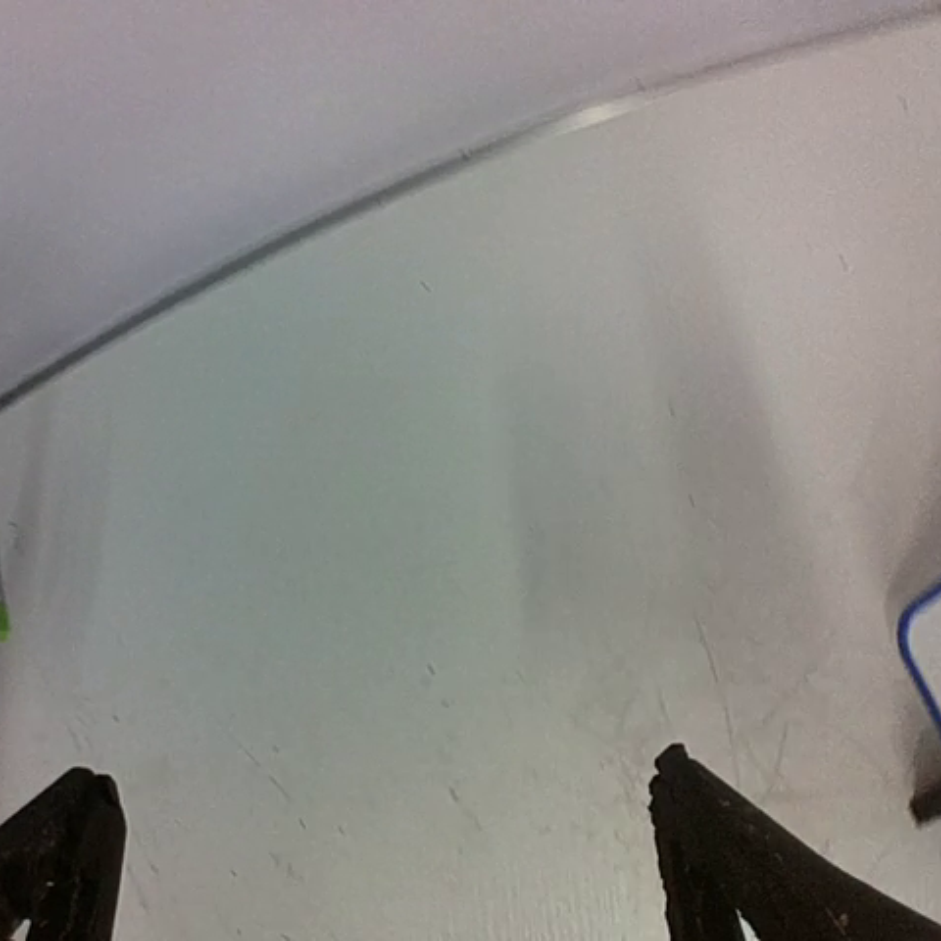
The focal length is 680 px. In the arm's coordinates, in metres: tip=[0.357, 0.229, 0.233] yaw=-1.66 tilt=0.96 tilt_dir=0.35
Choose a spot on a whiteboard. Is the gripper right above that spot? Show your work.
Whiteboard: pixel (557, 471)
Where the gripper would land: (649, 733)
Offset right in the image ~ -0.037 m
Offset up in the image ~ 0.140 m
Image right, in the arm's axes = (cos(yaw), sin(yaw)) = (cos(-1.66), sin(-1.66)) = (-0.089, -0.996)
Image up, in the arm's axes = (-sin(yaw), cos(yaw)) = (0.996, -0.089)
Move = offset right * image right + offset up * image up = -0.037 * (-0.089, -0.996) + 0.140 * (0.996, -0.089) = (0.143, 0.024) m
Goal = tip + move = (0.357, 0.229) + (0.143, 0.024) = (0.500, 0.253) m
Distance to move = sqrt(0.143**2 + 0.024**2) = 0.145 m
Lined up (within 0.02 m)? 0.145 >= 0.02, so no
